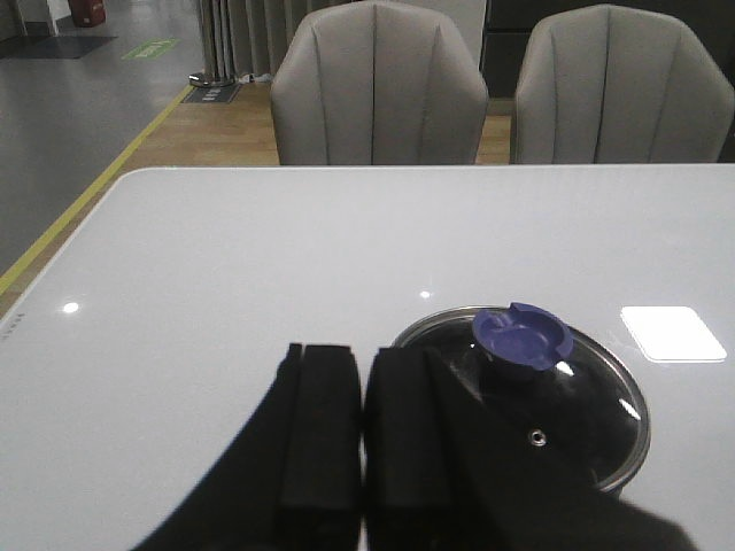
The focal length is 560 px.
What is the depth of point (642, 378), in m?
0.507
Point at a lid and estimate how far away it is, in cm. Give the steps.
Location: (578, 408)
Endpoints: (449, 310), (645, 455)
Size in pixels = sqrt((645 - 449)^2 + (455 - 310)^2) = 244 px
Physical size: about 16.7 cm
Depth = focal length * physical size / size in pixels = 560 * 16.7 / 244 = 38.3 cm
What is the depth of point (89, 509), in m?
0.398
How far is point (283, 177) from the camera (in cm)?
86.0
